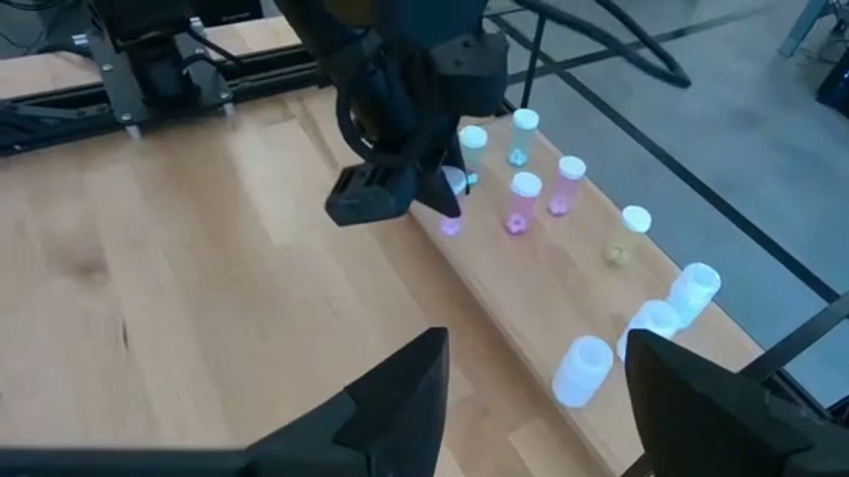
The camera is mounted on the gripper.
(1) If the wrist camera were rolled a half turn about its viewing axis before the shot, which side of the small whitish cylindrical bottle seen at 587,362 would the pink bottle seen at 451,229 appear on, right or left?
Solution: right
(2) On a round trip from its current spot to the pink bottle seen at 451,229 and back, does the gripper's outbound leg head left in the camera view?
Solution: yes
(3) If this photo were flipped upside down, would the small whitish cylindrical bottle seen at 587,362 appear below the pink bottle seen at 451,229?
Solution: no
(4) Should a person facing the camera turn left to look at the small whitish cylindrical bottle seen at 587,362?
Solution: yes
